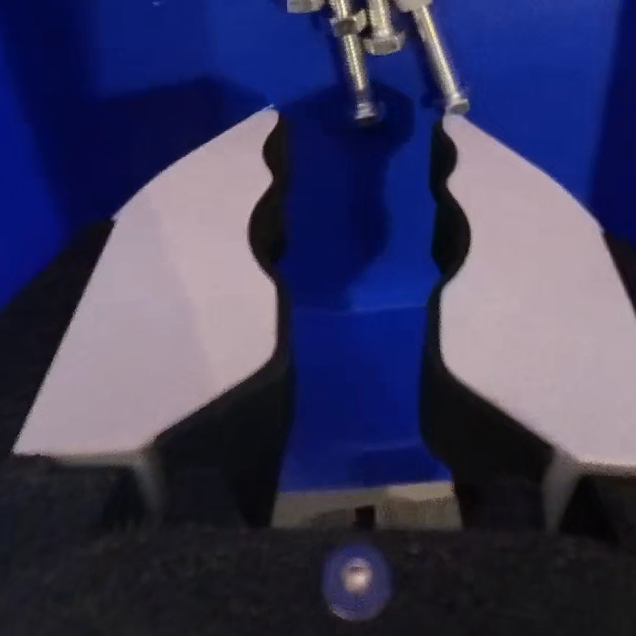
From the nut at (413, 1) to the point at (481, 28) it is 0.024m.
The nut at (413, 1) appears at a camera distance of 0.119m.
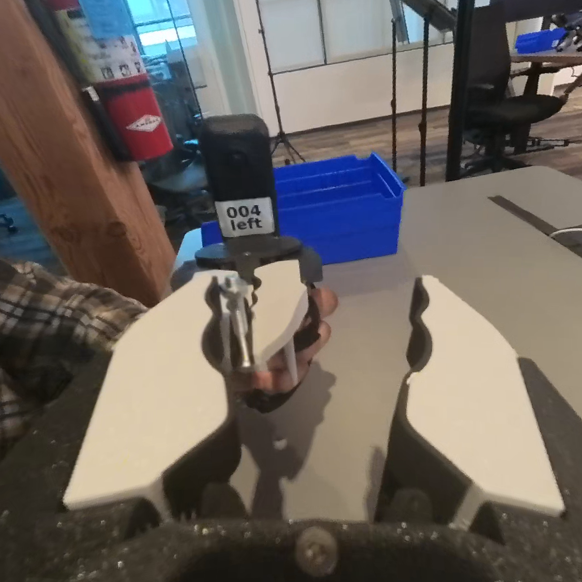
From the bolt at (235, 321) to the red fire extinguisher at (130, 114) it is 0.699m.
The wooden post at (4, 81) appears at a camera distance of 0.633m.
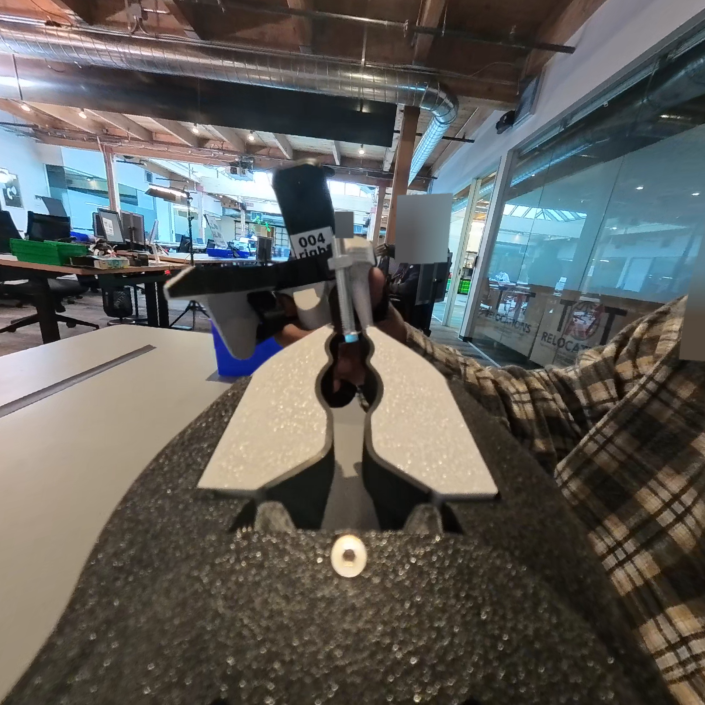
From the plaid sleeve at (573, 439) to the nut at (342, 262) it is 0.319m.
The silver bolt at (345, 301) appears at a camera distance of 0.125m.
